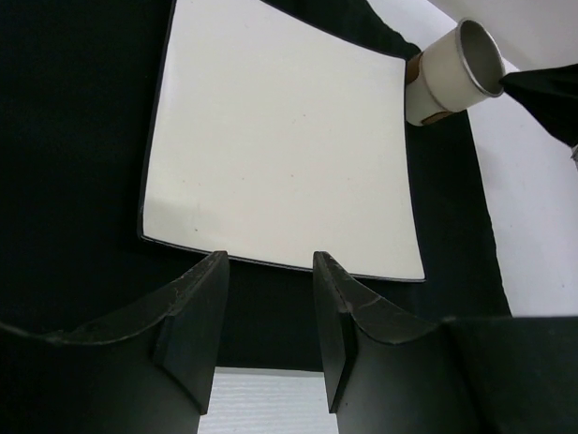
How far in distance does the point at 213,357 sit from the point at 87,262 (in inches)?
3.99

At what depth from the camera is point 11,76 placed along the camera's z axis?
0.623 ft

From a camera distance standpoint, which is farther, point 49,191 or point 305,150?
point 305,150

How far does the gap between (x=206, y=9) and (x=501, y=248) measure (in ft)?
1.28

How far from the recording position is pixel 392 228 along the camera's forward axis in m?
0.29

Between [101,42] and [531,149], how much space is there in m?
0.60

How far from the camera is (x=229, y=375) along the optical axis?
0.697ft

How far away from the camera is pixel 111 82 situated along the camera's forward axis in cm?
21.7

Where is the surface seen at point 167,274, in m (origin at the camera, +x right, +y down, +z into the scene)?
(-0.067, 0.032, 0.202)

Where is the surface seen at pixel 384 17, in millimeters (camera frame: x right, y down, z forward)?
(113, -236, 432)

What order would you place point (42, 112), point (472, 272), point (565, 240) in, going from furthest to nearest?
point (565, 240)
point (472, 272)
point (42, 112)

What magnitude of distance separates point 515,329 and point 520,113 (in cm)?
67.4

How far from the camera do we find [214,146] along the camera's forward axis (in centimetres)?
23.5

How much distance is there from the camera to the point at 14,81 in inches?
7.48

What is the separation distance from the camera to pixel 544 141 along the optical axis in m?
0.60

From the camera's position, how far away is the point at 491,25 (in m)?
0.59

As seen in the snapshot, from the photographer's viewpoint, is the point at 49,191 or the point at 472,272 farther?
the point at 472,272

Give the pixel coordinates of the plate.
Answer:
(288, 140)
